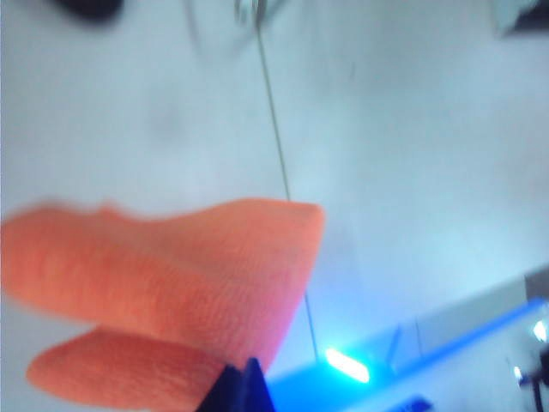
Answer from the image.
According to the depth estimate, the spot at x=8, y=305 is 11.5 inches from the camera.
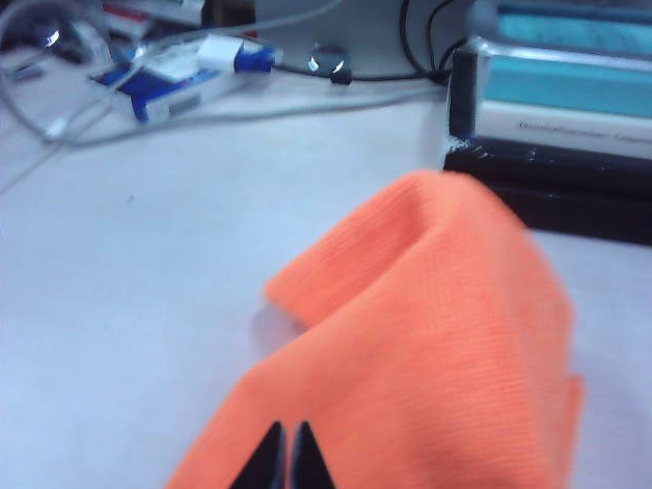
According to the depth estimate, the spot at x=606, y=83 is 12.2 inches from the camera.
